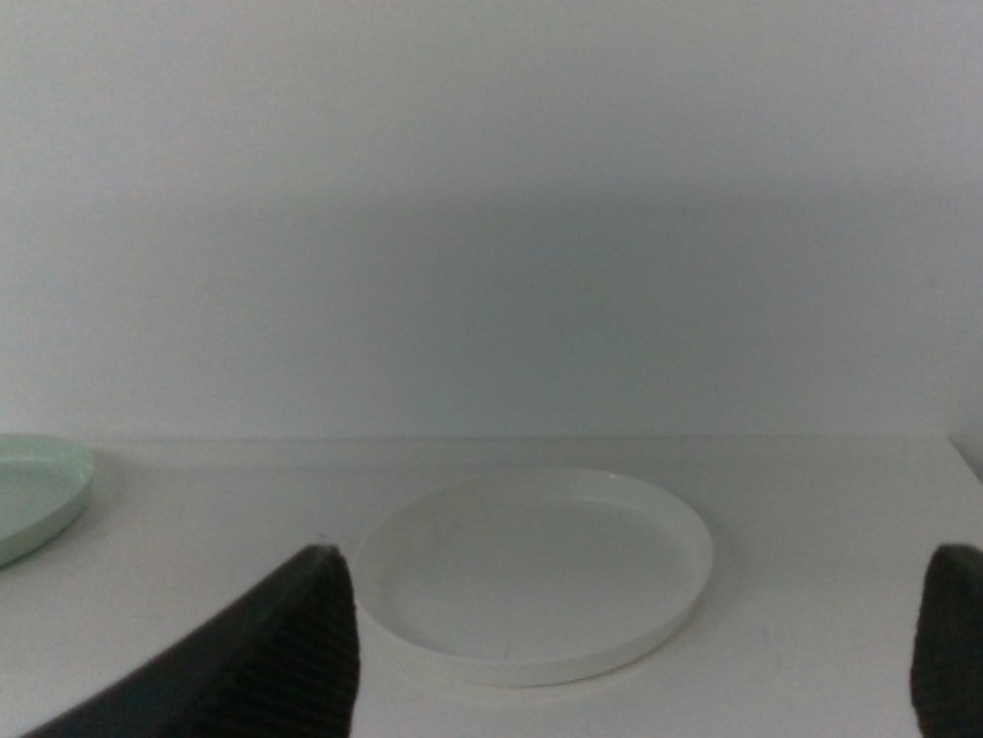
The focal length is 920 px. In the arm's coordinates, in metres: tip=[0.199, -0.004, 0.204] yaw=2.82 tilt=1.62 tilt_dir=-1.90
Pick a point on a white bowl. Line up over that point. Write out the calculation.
White bowl: pixel (529, 570)
Where the gripper would land: below the picture
Gap right in the picture ~ -0.044 m
Gap up in the picture ~ 0.341 m
Picture right, in the arm's axes = (cos(yaw), sin(yaw)) = (cos(2.82), sin(2.82)) = (-0.949, 0.316)
Picture up, in the arm's axes = (-sin(yaw), cos(yaw)) = (-0.316, -0.949)
Move = gap right * picture right + gap up * picture up = -0.044 * (-0.949, 0.316) + 0.341 * (-0.316, -0.949) = (-0.066, -0.338) m
Goal = tip + move = (0.199, -0.004) + (-0.066, -0.338) = (0.133, -0.342) m
Length of the move = sqrt((-0.066)**2 + (-0.338)**2) = 0.344 m
Lined up to begin with (within 0.02 m)? 0.344 >= 0.02, so no
